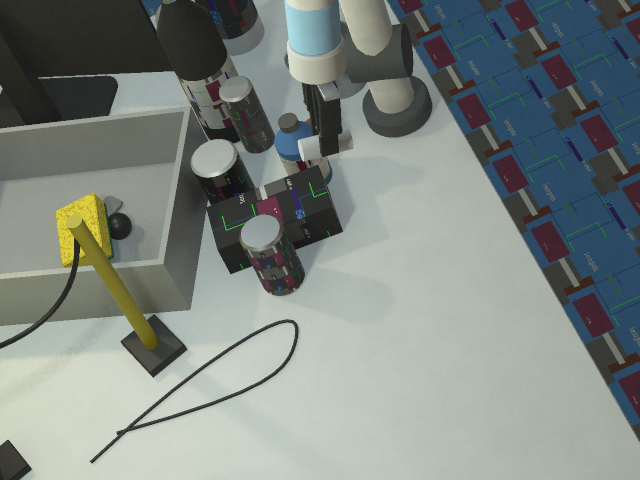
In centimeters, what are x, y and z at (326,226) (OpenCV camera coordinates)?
(1.0, -2.0, 244.9)

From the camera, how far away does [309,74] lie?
2017mm

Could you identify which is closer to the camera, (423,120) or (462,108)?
(423,120)

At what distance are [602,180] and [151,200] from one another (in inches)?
42.33

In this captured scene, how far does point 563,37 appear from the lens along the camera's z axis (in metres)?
3.543

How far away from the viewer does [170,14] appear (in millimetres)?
2441

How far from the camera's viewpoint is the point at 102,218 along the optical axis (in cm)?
253.1

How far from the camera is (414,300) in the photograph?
7.736 feet

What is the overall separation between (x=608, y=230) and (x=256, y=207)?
1001 mm

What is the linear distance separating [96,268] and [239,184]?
0.325 m

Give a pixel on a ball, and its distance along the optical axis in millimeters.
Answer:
[119, 226], 2544 millimeters

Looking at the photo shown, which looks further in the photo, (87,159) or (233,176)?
(87,159)

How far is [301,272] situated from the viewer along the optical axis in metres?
2.419

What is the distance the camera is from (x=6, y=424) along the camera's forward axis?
242.4cm

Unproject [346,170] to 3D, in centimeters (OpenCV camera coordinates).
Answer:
(4.1, -10.7, 253.9)

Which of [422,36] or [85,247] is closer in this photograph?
[85,247]

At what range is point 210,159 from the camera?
8.128 feet

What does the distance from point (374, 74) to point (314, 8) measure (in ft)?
1.655
